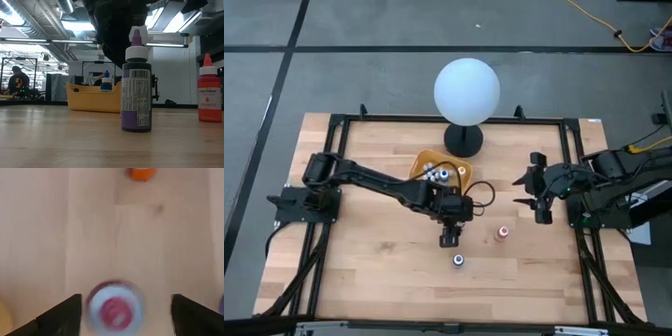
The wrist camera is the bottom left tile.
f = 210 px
What is the distance that the fingertips are from the red food coloring bottle seen at column 115, row 310? Tell me briefly. Roughly 1.7 centimeters.
